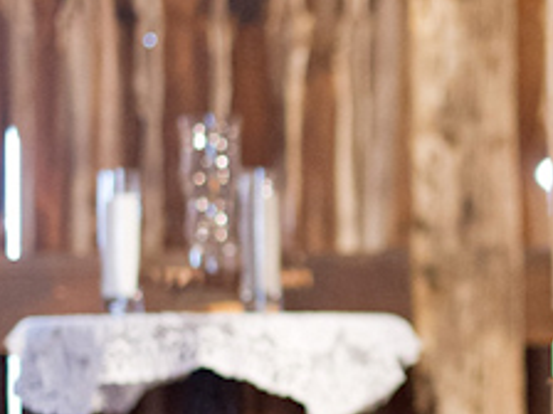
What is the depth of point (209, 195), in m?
4.086
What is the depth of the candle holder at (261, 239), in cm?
390.6
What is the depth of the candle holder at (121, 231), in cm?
390.2
